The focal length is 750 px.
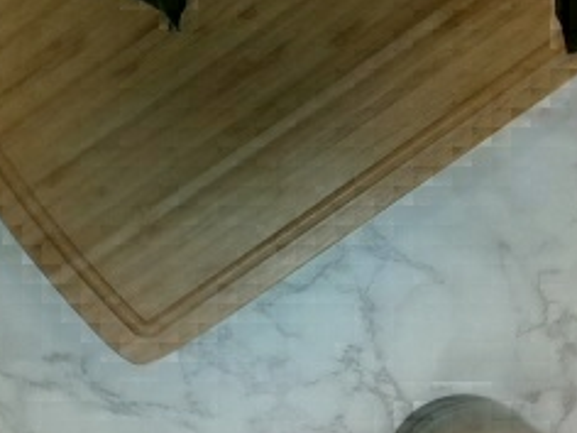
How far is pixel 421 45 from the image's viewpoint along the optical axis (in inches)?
17.35

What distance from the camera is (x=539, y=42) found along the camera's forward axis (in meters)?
0.444

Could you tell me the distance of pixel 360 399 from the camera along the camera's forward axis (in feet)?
1.491

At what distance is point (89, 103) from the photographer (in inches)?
17.08

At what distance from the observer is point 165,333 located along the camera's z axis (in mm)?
436

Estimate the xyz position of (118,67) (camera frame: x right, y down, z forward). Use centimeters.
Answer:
(-10.0, -8.8, 43.4)

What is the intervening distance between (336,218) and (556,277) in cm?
13.4

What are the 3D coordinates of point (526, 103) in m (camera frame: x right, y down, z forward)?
(0.136, -0.065, 0.447)

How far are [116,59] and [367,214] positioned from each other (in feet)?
0.567

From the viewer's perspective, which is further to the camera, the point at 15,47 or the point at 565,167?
the point at 565,167

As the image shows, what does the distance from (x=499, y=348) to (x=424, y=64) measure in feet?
0.560

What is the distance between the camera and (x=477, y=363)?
1.501 feet

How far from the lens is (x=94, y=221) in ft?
1.424

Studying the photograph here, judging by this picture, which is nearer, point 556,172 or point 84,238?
point 84,238

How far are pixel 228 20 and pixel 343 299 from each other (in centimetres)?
17.8

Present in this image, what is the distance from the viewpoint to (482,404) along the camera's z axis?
1.442 feet

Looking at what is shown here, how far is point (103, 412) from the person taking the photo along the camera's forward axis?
0.452 m

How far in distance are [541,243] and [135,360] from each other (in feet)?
0.810

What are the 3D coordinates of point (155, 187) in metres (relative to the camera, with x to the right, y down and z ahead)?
(-0.078, -0.017, 0.435)

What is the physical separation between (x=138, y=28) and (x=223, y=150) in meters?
0.089
